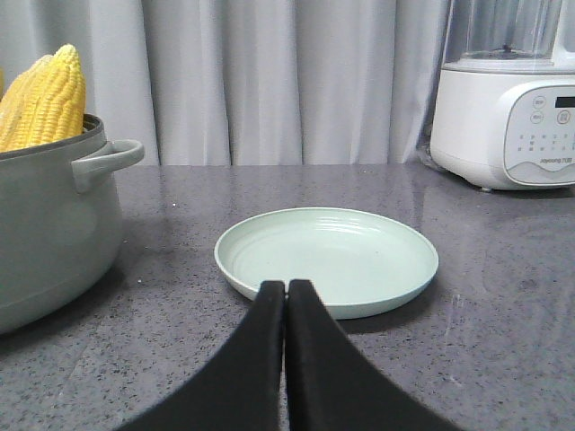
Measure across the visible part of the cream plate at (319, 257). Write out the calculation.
True size ≈ 19.6 cm
Edges: (221, 235), (428, 283)
Size in pixels = √((428 - 221)² + (283 - 235)²) = 212 px
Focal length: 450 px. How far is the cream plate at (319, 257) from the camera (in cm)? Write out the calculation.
Distance from the camera = focal length · true size / size in pixels = 450 · 19.6 / 212 = 41.6 cm
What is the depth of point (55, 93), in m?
0.381
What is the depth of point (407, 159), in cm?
81.3
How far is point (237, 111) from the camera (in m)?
0.784
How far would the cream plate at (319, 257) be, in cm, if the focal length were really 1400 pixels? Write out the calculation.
Distance from the camera = focal length · true size / size in pixels = 1400 · 19.6 / 212 = 129.4 cm
